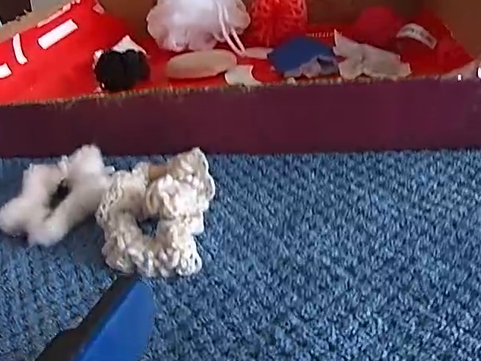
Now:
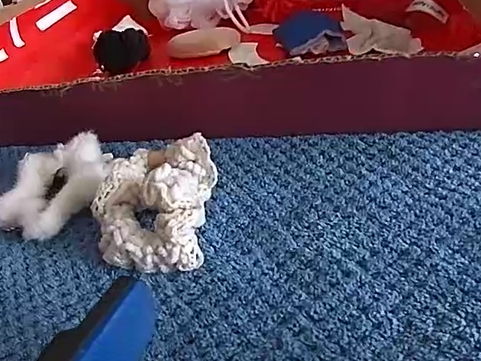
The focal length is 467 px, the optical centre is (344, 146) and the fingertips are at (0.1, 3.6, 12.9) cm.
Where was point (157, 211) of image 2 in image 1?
[158, 218]
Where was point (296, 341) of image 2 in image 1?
[288, 338]
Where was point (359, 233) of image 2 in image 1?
[347, 242]
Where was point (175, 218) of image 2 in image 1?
[176, 225]
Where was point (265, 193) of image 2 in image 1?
[260, 205]
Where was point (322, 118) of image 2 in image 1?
[314, 136]
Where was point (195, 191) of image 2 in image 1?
[195, 202]
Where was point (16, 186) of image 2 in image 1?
[21, 195]
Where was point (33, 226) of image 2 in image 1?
[37, 232]
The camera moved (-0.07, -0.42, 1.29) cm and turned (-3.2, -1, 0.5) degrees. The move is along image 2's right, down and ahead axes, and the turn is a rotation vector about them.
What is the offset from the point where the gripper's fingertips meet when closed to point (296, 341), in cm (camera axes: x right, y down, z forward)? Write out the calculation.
In image 1: (288, 338)
Lens distortion: large, but it mostly cancels out here
Without the rotation = (288, 338) rotated by (3.2, 1, -0.5) degrees = (299, 308)
Shift in y = 308 - 341 = -33 px
Pixels from centre = 308 - 146 = 162 px
Depth = (focal length · move down - pixels from centre · move ahead) / shift = (467 · (-0.42) - 162 · 1.29) / (-33) = (-196.14 - 208.98) / (-33) = -405.12 / (-33) = 12.3 cm
Right of the camera ≈ -1.3 cm
Down from the camera ≈ 5.5 cm
From the fingertips = (right, down, depth) - fingertips = (-1.3, 5.5, 12.3) - (0.1, 3.6, 12.9) = (-1.4, 1.9, -0.6) cm
Is that point where the fingertips would close? maybe
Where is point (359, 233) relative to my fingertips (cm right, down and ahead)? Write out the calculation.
In image 1: (347, 242)
Lens distortion: small
Without the rotation = (347, 242) rotated by (3.2, 1, -0.5) degrees = (356, 215)
Shift in y = 215 - 233 = -18 px
Pixels from centre = 215 - 146 = 69 px
Depth = (focal length · move down - pixels from centre · move ahead) / shift = (467 · (-0.42) - 69 · 1.29) / (-18) = (-196.14 - 89.01) / (-18) = -285.15 / (-18) = 15.8 cm
Right of the camera = (x - centre x) · depth / focal length = (359 - 344) · 15.8 / 467 = 0.5 cm
Down from the camera = (y - centre y) · depth / focal length = (233 - 146) · 15.8 / 467 = 2.9 cm
From the fingertips = (right, down, depth) - fingertips = (0.5, 2.9, 15.8) - (0.1, 3.6, 12.9) = (0.4, -0.7, 2.9) cm
Is that point where the fingertips would close? no
